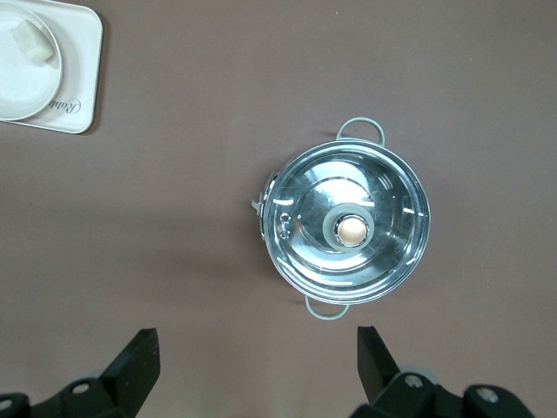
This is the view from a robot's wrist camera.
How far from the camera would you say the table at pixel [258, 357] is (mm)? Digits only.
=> 649
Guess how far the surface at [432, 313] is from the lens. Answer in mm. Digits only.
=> 629
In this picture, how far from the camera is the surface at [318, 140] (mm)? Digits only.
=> 603
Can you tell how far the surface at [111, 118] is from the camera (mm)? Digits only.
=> 611
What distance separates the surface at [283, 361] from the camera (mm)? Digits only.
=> 648
